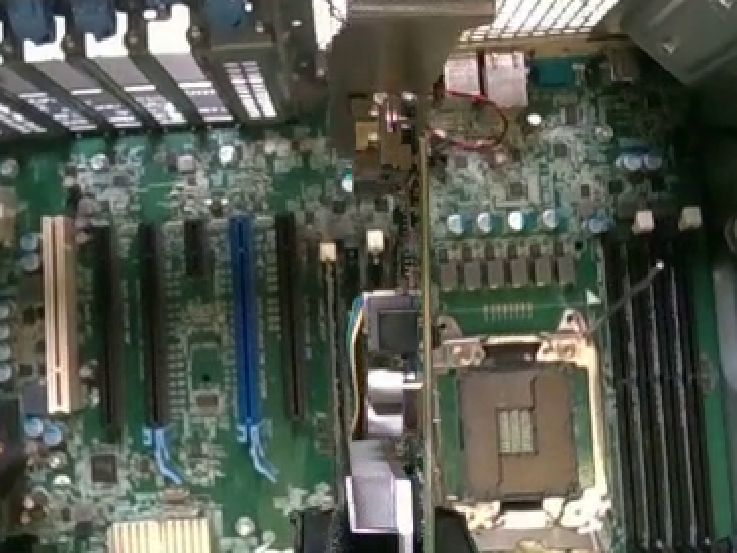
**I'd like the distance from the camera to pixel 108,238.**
0.347 m

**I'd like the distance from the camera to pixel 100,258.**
0.349 m

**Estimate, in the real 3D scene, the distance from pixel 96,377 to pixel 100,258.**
0.053 m

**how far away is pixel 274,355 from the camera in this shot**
0.356 m

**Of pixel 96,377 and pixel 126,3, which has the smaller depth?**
pixel 126,3

